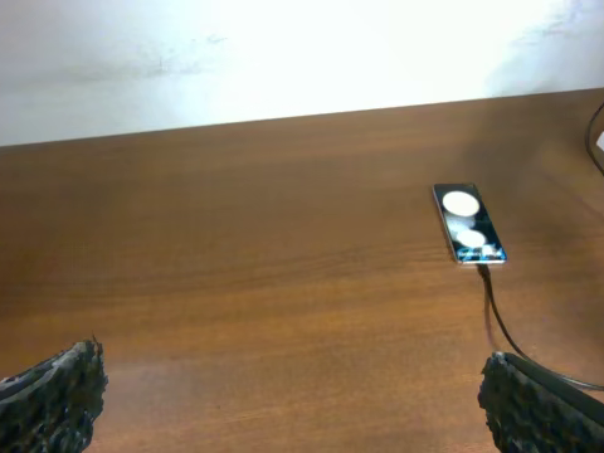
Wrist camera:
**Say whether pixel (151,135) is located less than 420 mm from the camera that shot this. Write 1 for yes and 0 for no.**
0

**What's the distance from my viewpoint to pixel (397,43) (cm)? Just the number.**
77.0

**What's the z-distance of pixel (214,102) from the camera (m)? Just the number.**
0.802

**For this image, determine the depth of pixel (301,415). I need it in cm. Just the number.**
43.8

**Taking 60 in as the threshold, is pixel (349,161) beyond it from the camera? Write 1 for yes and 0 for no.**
0

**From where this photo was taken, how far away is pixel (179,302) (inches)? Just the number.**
21.4

